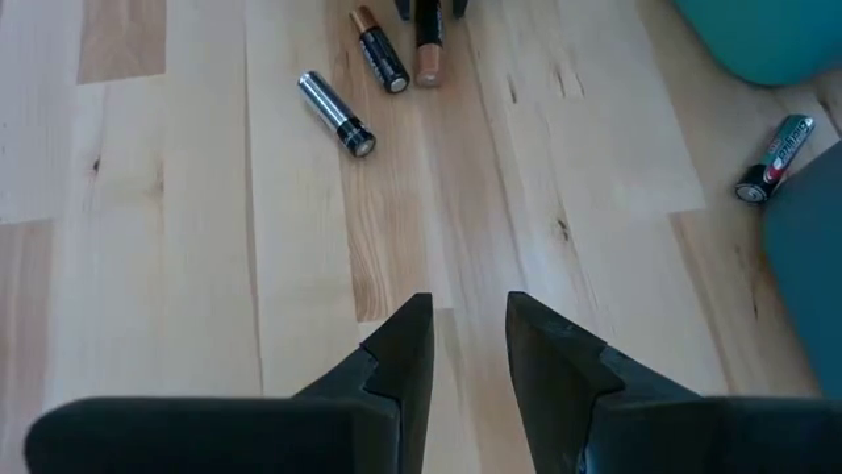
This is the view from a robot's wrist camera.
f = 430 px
> From the end effector's own viewpoint, up or down to point at the black-and-copper battery at column 758, row 183?
Up
> How far ahead of the fingertips is the black-and-silver battery at column 358, row 138, measured along the gripper's pointing direction?
4.4 inches
> What lateral offset do the fingertips have to make up to be aligned with the black-and-silver battery at column 358, row 138?
Left by 1.7 inches
> which way to nudge the arm for the black-and-copper battery at column 758, row 183, left or right
Right
> Along the gripper's forward direction, how far do the fingertips have left to the black-and-copper battery at column 758, row 183?
3.9 inches
